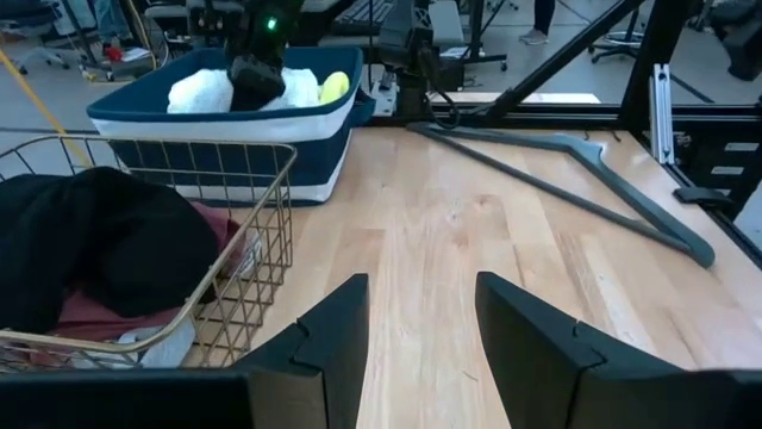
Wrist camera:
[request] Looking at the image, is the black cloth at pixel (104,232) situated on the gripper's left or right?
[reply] Left.
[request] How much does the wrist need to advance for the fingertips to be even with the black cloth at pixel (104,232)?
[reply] Approx. 161 mm.
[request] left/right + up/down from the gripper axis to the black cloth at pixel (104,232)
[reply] Left 215 mm, then down 49 mm.
